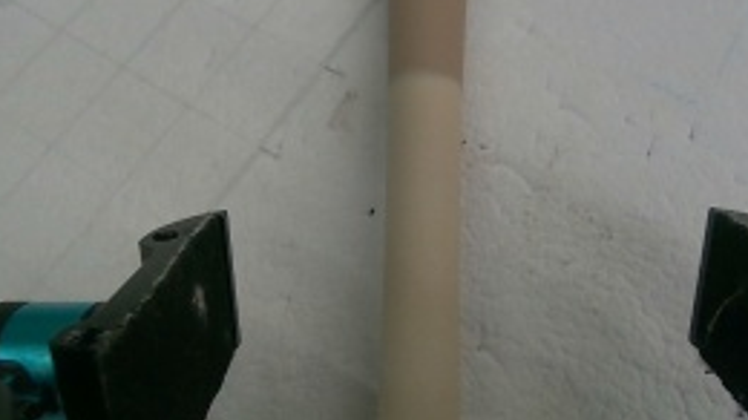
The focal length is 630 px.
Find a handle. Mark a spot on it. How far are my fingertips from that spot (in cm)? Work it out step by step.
Where the fingertips would meet: pixel (449, 260), depth ~ 11.2 cm
Handle: pixel (424, 237), depth ~ 12.1 cm
Ahead = object depth - fingertip depth = 12.1 - 11.2 = 0.9 cm
Right of the fingertips ~ -0.4 cm
Down from the fingertips ~ -0.4 cm
Straight-line distance = sqrt(ahead**2 + right**2 + down**2) = sqrt(0.9**2 + (-0.4)**2 + (-0.4)**2) = 1.1 cm
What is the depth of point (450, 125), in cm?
13.1
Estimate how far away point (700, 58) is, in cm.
13.9
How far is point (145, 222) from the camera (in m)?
0.128
